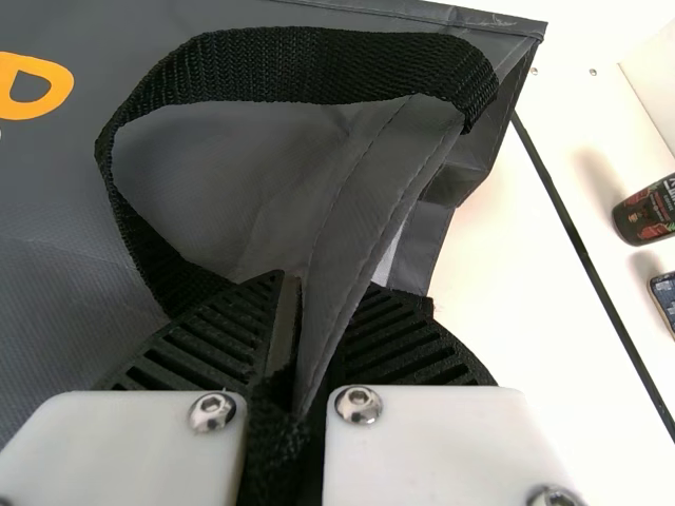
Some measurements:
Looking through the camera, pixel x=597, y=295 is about 47 cm away.
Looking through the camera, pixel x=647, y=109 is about 66 cm away.
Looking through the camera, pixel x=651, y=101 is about 66 cm away.
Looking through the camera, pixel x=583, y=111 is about 60 cm away.
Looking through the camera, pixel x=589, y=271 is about 48 cm away.
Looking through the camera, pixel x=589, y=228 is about 51 cm away.
